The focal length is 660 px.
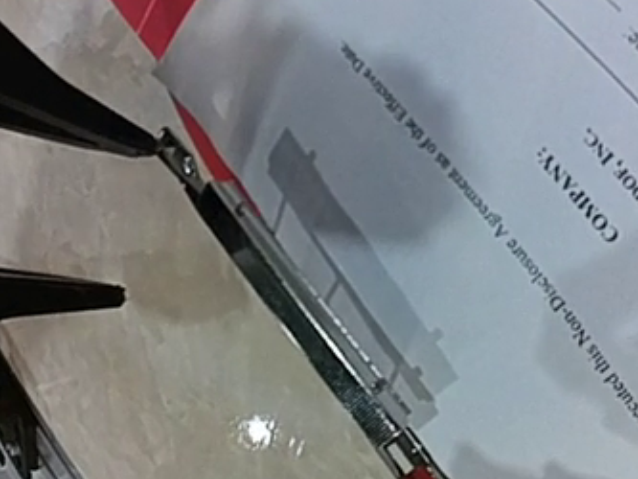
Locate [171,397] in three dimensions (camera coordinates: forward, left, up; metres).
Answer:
(0.237, 0.056, -0.059)

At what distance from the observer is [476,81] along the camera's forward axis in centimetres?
11.5

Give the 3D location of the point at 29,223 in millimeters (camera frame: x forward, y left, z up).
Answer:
(312, 147, 8)

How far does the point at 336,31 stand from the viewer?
0.135m

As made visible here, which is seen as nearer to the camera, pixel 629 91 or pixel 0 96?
pixel 629 91

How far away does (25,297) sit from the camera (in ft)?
0.443

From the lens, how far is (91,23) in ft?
0.771

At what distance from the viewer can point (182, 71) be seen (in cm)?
17.1

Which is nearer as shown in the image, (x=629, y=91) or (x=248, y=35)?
(x=629, y=91)

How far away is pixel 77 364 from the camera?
0.979ft

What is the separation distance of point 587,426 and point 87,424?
26.4 centimetres

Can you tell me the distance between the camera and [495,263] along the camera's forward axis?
0.396 feet

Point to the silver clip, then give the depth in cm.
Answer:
(315, 326), 14.0 cm

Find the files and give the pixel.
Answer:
(602, 75)

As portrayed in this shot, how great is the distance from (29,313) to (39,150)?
177mm

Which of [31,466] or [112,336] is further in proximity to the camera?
[31,466]

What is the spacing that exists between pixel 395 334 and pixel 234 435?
96 millimetres

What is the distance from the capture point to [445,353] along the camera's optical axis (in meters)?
0.132

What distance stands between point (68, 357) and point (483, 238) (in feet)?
0.815
